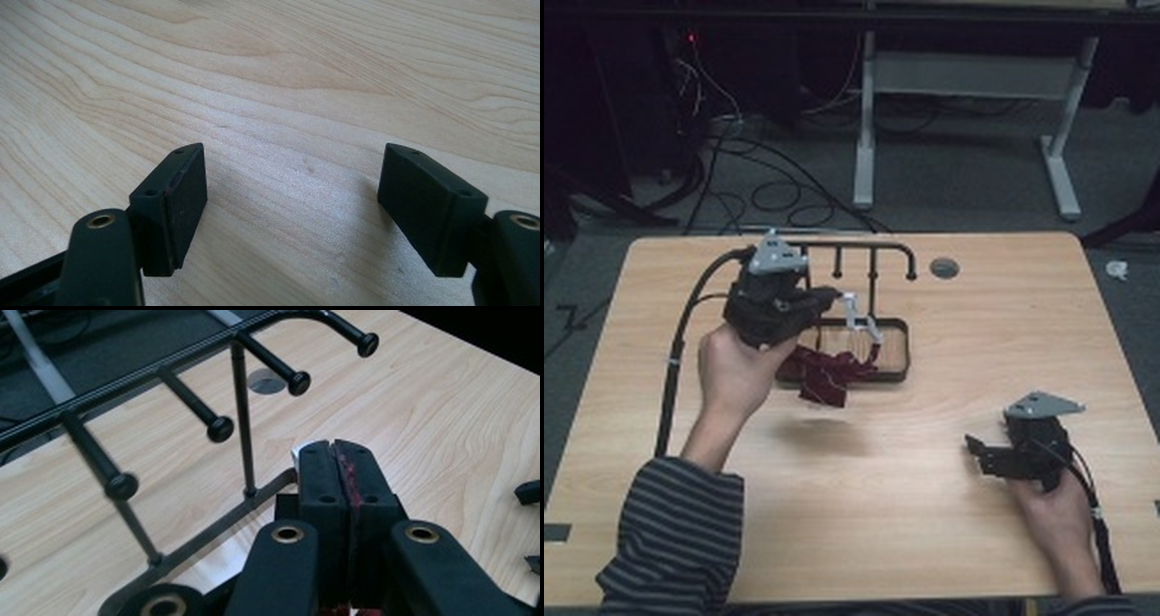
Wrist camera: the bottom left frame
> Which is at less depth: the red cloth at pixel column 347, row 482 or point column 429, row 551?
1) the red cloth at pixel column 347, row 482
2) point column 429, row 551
2
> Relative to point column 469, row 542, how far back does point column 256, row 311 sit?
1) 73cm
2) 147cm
2
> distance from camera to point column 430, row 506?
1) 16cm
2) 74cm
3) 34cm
3
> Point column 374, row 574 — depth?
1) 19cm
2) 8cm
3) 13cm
2
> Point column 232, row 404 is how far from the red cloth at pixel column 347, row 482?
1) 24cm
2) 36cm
2
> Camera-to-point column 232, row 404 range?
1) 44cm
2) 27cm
1
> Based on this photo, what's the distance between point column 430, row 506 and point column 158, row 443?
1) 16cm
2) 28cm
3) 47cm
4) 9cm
2
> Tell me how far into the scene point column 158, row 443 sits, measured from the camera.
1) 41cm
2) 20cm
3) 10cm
1
